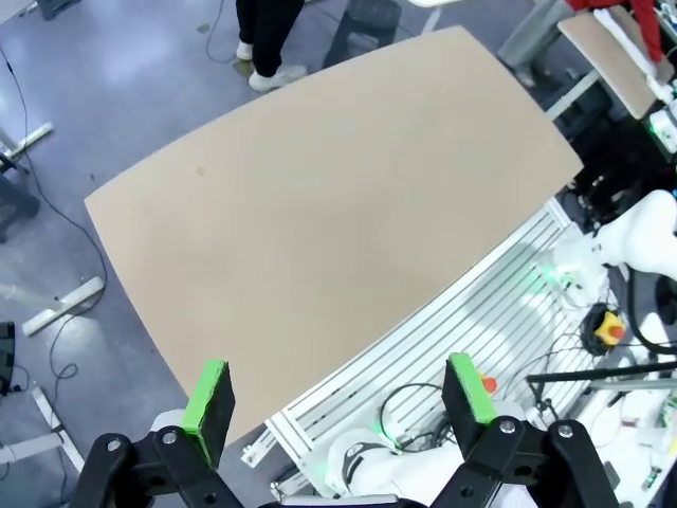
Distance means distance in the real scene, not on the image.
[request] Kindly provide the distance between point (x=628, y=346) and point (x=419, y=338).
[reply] Roughly 29.2 inches
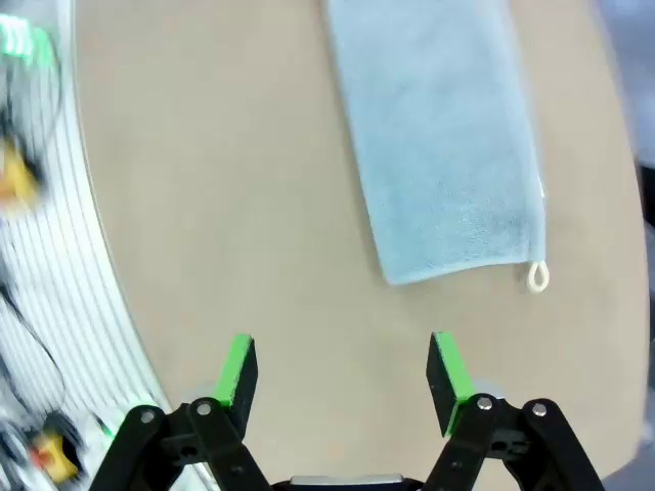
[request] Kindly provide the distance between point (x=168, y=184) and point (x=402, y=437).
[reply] Roughly 14.4 inches
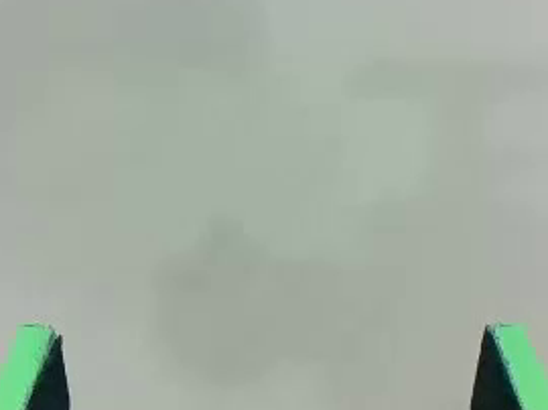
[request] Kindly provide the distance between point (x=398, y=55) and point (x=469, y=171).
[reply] Roughly 2.1 inches
